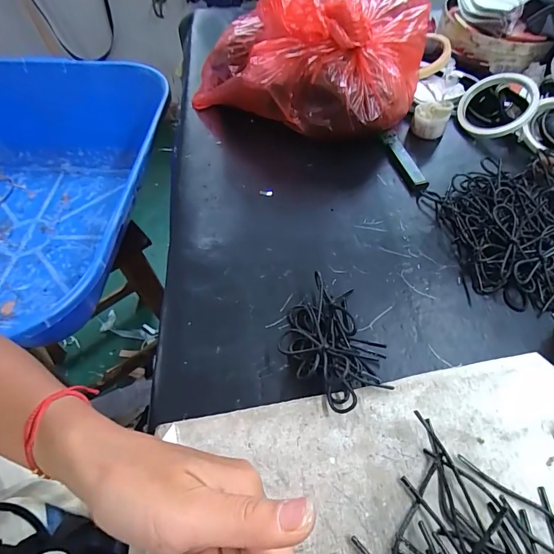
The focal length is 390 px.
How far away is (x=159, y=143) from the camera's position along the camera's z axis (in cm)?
154.7

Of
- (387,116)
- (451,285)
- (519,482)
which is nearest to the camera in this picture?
(519,482)

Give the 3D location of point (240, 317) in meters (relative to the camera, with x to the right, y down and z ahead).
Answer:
(-0.031, 0.035, 0.341)

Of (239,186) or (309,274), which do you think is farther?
(239,186)

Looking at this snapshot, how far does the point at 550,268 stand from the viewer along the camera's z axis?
341 millimetres

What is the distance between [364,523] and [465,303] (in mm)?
206

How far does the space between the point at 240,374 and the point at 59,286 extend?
0.50 metres

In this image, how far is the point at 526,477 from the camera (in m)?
0.24

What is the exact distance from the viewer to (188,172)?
44.2cm

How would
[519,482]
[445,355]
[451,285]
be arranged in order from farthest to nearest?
[451,285] > [445,355] > [519,482]

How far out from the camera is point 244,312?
34.3 centimetres

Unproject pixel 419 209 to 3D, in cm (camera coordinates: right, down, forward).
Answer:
(15.8, -7.5, 41.6)

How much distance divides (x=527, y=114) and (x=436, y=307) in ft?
0.92

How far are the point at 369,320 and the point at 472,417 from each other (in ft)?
0.36

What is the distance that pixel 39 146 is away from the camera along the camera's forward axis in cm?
86.6

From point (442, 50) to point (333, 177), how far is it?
272 mm

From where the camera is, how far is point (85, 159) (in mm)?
869

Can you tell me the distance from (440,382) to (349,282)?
0.12 metres

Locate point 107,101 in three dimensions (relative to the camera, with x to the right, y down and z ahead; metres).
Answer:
(-0.337, -0.352, 0.801)

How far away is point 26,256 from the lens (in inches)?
28.27

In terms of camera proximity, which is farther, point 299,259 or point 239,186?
point 239,186

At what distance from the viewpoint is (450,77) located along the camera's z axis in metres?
0.50

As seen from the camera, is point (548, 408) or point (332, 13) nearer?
point (548, 408)
